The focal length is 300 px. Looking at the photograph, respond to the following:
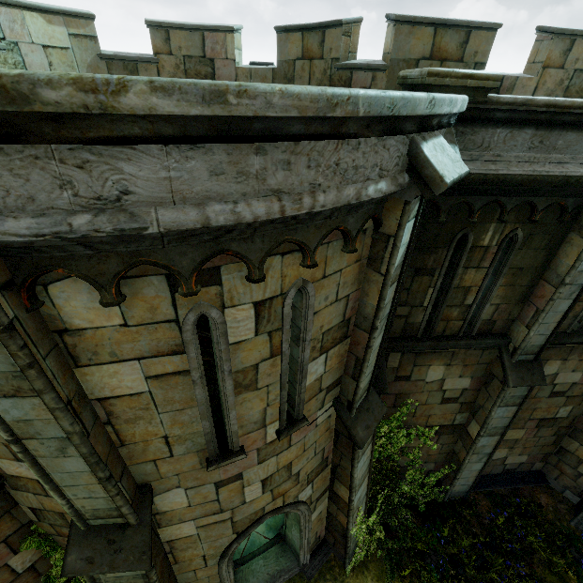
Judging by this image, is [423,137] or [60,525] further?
[60,525]

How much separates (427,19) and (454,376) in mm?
7966

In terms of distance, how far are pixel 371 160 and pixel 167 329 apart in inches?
90.9

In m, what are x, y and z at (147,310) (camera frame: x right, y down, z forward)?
(-1.22, 0.16, 2.56)

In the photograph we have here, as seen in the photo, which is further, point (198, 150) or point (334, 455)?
point (334, 455)

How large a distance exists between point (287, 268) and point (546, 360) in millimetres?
7960

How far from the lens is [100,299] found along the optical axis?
91.2 inches

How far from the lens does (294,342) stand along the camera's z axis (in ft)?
12.4

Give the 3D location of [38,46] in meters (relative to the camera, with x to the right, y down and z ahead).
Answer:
(-6.02, -5.84, 7.16)

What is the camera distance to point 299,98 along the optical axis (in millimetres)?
1754

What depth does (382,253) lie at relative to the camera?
143 inches

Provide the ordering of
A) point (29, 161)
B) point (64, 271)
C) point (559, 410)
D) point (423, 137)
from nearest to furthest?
point (29, 161), point (64, 271), point (423, 137), point (559, 410)

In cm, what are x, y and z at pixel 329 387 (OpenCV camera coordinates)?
(62, 154, 486)

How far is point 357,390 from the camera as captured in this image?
4.87m

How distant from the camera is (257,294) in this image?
2.88 m

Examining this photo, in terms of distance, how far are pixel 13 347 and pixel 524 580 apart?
1189cm

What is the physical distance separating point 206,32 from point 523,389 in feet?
40.5

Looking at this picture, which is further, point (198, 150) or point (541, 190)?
point (541, 190)

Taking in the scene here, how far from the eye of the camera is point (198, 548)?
523cm

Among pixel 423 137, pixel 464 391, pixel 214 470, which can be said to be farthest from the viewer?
pixel 464 391

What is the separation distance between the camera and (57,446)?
2.85m

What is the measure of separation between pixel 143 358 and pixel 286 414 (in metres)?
2.49

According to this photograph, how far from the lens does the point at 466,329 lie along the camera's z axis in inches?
268
